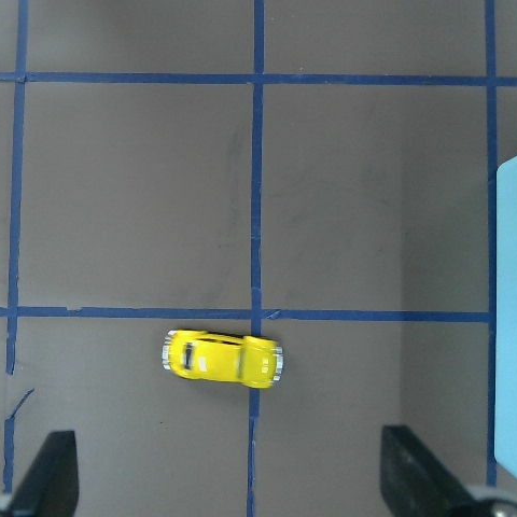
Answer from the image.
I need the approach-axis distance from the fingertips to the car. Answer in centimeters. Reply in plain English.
31.0 cm more.
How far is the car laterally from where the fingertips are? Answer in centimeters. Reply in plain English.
About 0.5 cm to the left.
